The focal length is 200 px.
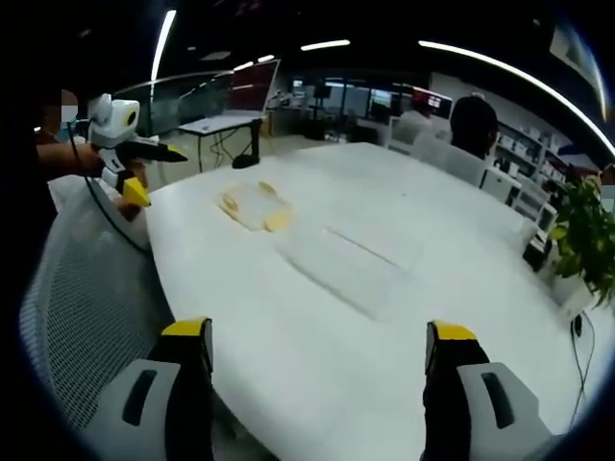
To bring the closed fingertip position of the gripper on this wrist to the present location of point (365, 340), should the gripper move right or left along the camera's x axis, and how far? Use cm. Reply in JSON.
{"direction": "right", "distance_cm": 4.5}

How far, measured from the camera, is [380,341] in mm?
201

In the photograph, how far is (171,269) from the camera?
25.2 centimetres

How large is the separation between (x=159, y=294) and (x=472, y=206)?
87.0 cm

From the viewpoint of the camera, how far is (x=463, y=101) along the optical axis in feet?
5.073

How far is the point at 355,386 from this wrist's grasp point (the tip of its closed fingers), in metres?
0.107

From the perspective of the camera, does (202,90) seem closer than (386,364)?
No

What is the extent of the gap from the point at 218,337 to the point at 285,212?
10.51 inches

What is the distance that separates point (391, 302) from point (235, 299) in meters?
0.202

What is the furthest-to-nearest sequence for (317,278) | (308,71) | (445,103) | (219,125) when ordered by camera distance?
(308,71) → (445,103) → (219,125) → (317,278)

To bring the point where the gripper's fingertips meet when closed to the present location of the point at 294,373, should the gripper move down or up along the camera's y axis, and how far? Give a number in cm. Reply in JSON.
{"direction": "down", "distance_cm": 8.5}

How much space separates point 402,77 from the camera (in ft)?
10.294

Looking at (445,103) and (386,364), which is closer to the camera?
(386,364)

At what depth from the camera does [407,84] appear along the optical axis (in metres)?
3.151

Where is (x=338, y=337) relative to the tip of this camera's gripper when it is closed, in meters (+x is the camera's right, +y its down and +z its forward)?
(0.014, 0.061, 0.077)

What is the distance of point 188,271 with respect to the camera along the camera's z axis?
0.255 metres

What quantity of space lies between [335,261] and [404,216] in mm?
231

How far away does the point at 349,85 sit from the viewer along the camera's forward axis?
12.262 ft

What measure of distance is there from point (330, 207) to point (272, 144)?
152.94 inches

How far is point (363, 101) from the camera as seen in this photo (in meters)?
3.778

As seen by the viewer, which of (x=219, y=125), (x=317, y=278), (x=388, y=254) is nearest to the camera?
(x=317, y=278)

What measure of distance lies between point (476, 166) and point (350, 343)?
43.52 inches

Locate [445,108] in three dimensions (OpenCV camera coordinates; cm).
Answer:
(206.7, -199.2, 230.1)

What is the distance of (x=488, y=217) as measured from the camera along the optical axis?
0.512 meters

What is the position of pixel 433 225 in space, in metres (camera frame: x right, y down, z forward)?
(0.274, -0.018, 0.417)

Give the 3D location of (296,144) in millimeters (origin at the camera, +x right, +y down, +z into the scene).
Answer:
(-398, -1825, 3925)

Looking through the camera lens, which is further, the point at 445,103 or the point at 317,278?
the point at 445,103
